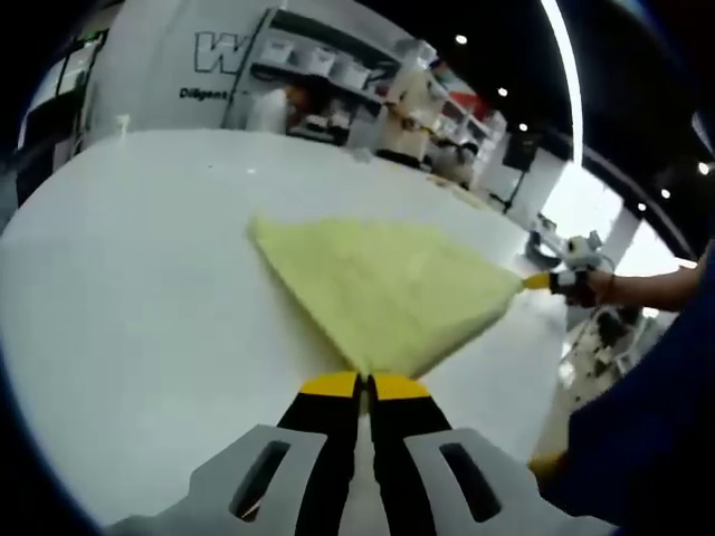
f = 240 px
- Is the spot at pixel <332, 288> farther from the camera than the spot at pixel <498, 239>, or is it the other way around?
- The spot at pixel <498, 239> is more distant.
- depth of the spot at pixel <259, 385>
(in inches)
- Somewhere near 4.8in.
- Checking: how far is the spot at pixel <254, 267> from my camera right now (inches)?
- I'd say 8.0in.
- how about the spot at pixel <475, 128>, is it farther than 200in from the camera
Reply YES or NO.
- NO
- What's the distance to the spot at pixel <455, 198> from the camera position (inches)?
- About 41.5in.
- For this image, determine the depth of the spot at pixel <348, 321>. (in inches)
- The camera is 6.5in from the spot at pixel <348, 321>.
